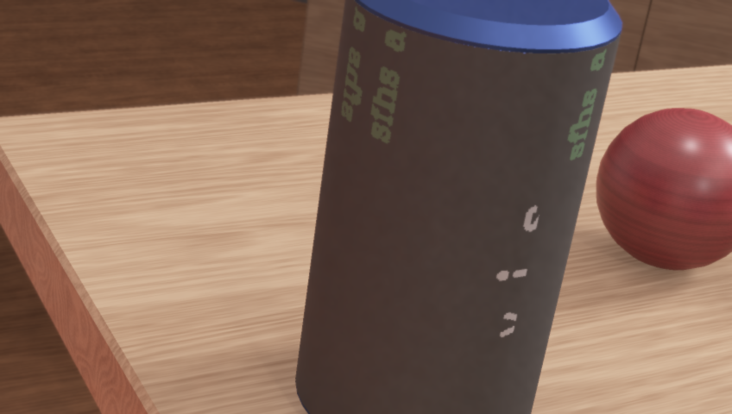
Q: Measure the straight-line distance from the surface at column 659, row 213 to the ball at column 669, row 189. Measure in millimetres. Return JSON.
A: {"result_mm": 9}
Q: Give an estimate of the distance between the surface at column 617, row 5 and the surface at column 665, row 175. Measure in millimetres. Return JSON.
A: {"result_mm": 1021}
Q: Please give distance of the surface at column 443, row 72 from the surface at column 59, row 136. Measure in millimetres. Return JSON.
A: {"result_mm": 242}
